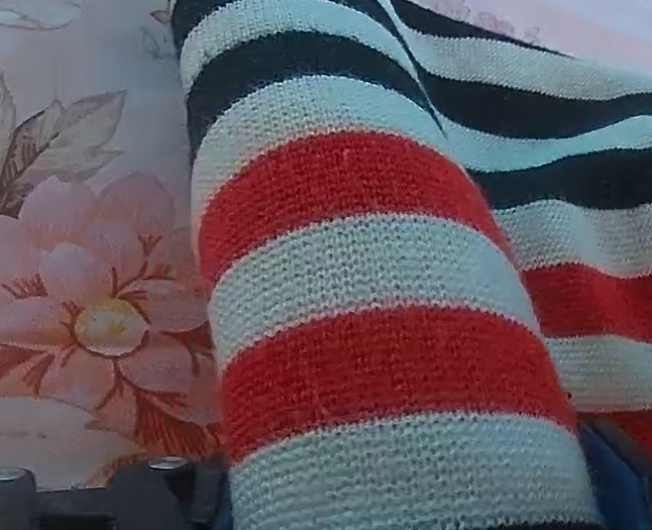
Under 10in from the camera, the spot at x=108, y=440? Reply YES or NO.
YES
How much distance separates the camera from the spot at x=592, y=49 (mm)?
284mm
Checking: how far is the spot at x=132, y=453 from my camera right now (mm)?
164mm
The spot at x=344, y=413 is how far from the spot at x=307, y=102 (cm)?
5.6cm
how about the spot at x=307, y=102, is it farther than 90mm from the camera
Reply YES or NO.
YES
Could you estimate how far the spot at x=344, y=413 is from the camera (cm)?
10.4cm
